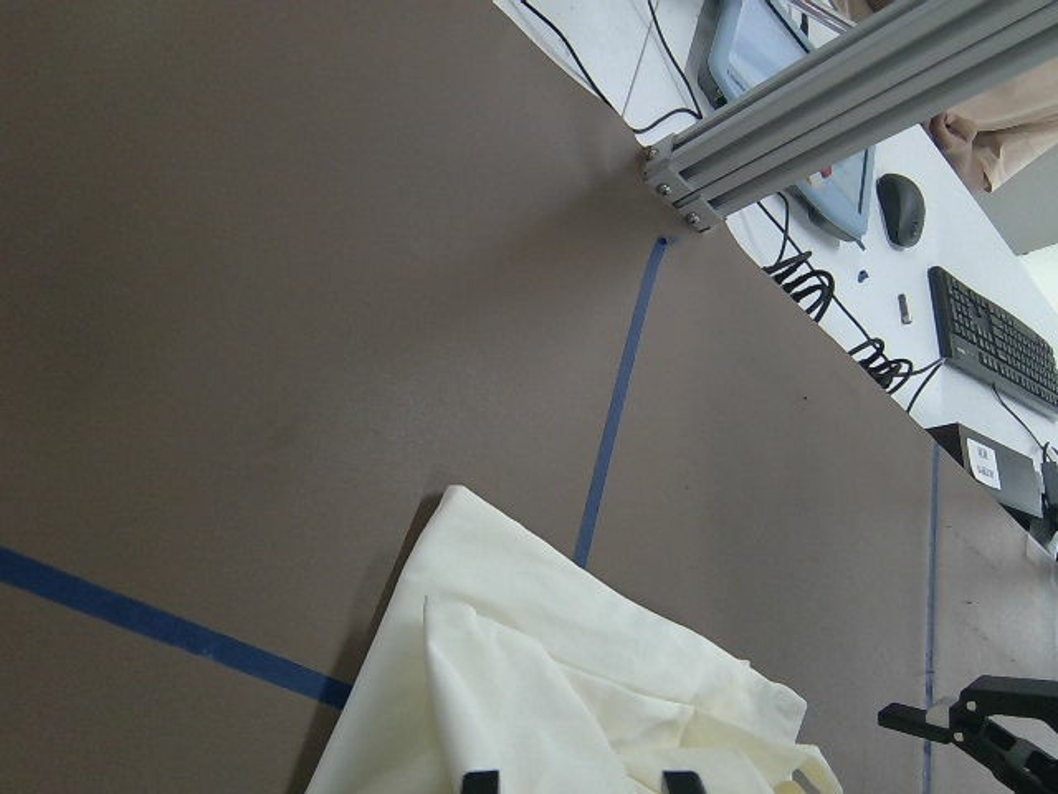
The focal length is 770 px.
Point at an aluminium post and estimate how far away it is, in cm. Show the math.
Pixel: (794, 101)
Edge pixels: (829, 44), (877, 142)
Apparent size = √((877 − 829)² + (142 − 44)²) = 109 px
Physical size ≈ 6.4 cm
Distance from the camera = focal length × physical size / apparent size = 770 × 6.4 / 109 = 45.2 cm
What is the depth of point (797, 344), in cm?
62.6
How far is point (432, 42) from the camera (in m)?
0.439
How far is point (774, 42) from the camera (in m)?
0.915
